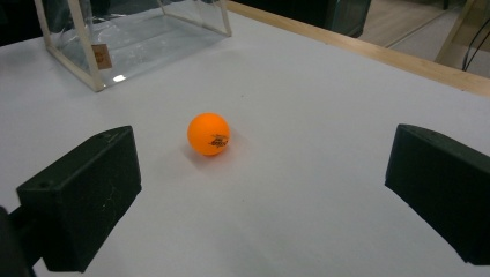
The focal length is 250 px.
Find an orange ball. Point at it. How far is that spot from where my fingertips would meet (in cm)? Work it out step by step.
Where the fingertips would meet: pixel (264, 152), depth ≈ 11.2 cm
Orange ball: pixel (208, 129), depth ≈ 22.5 cm
Ahead = object depth - fingertip depth = 22.5 - 11.2 = 11.3 cm
Right of the fingertips ≈ -4.1 cm
Down from the fingertips ≈ -1.4 cm
Straight-line distance = sqrt(ahead^2 + right^2 + down^2) = sqrt(11.3^2 + (-4.1)^2 + (-1.4)^2) = 12.1 cm
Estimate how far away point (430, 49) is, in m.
1.862
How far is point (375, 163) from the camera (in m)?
0.235
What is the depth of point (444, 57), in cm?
126.6
